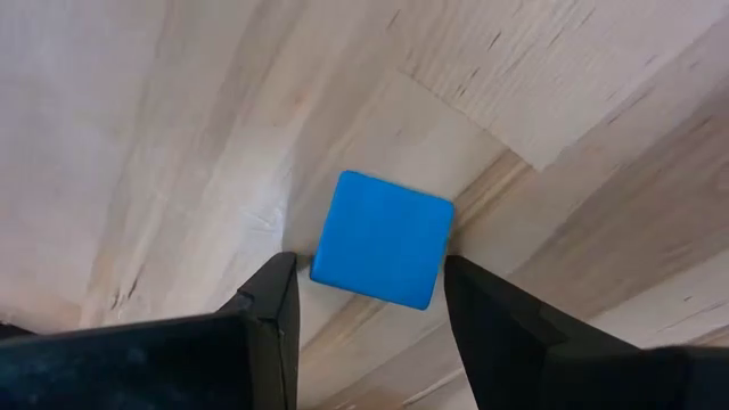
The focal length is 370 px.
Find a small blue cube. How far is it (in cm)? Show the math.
Location: (381, 251)
Endpoints: (324, 223), (442, 258)
Span in the image = sqrt((442 - 324)^2 + (258 - 223)^2) = 123 px
Physical span ≈ 3.1 cm
Distance from the camera = focal length * physical span / span in the image = 370 * 3.1 / 123 = 9.3 cm
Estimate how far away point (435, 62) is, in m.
0.074
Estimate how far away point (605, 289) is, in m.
0.107
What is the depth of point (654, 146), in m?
0.081
